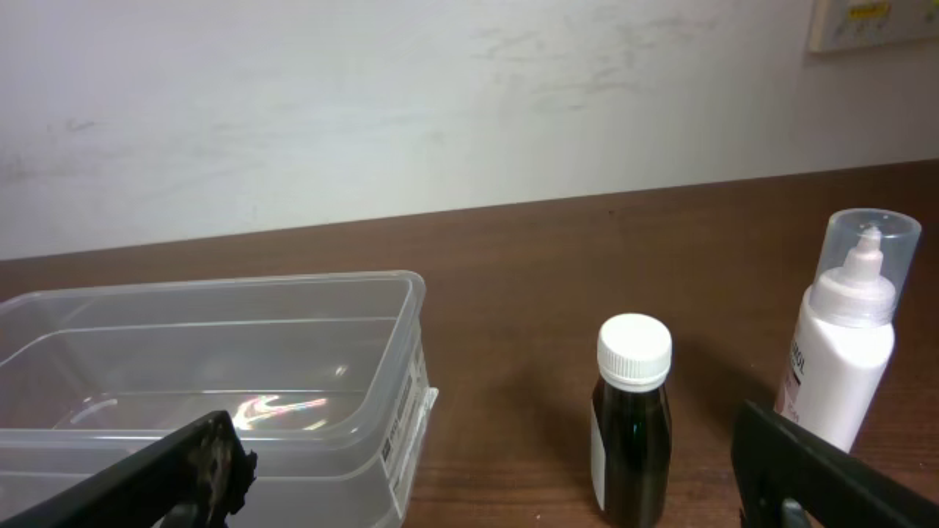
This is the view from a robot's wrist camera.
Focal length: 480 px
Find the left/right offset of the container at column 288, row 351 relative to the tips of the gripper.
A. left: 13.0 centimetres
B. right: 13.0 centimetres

A

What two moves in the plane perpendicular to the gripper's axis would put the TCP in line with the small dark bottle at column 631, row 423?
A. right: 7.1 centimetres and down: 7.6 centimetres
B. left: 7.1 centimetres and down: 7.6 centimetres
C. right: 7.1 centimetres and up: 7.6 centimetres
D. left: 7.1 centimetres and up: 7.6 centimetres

A

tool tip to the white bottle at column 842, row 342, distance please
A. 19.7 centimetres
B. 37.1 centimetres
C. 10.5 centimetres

A

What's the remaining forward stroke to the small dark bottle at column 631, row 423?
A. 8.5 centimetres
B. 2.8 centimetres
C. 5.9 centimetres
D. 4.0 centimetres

A

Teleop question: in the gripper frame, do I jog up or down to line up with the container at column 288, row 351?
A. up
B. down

B

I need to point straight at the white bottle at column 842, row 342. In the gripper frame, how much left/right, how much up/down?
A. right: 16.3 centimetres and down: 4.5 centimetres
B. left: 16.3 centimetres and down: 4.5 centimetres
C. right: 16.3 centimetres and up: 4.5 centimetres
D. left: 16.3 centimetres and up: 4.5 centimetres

A

